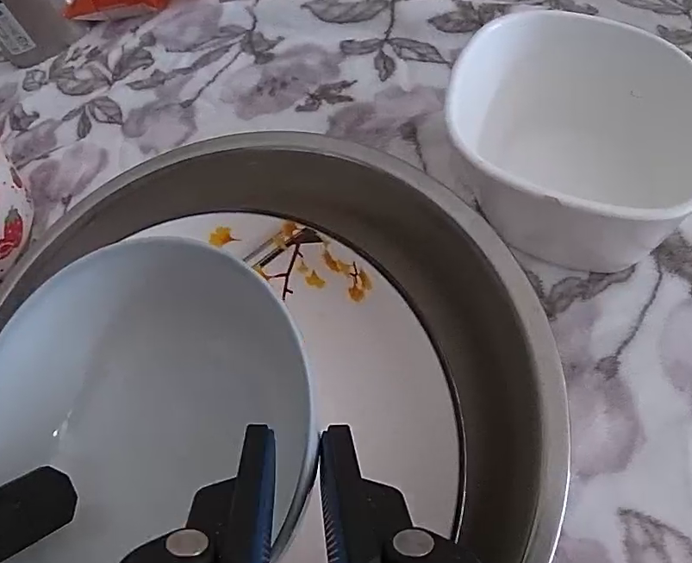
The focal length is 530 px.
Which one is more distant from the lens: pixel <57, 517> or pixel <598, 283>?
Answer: Pixel <598, 283>.
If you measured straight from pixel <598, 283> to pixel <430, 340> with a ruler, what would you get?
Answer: Roughly 102mm in a straight line.
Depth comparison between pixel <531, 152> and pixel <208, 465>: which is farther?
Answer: Pixel <531, 152> is deeper.
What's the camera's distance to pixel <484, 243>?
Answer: It's 155mm away.
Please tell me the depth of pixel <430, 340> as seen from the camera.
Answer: Approximately 148mm.
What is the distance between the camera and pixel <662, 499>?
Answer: It's roughly 160mm from the lens.
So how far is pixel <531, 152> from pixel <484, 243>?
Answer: It comes to 111mm.
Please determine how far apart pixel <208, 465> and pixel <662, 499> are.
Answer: roughly 162mm
